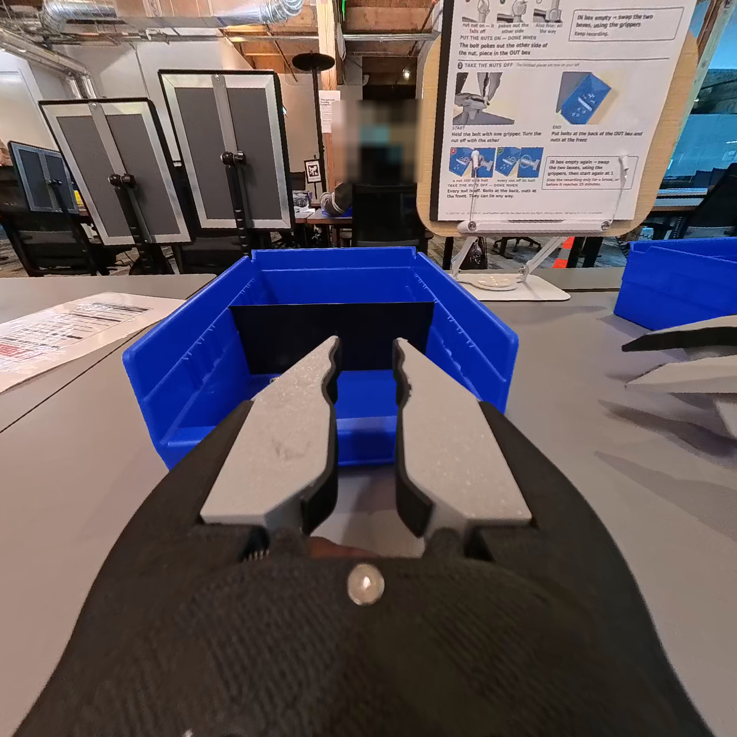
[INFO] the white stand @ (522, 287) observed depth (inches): 23
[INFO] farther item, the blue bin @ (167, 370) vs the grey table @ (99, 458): grey table
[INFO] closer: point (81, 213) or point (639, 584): point (639, 584)
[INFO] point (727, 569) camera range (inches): 6
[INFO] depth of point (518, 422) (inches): 10
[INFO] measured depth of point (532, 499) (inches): 3
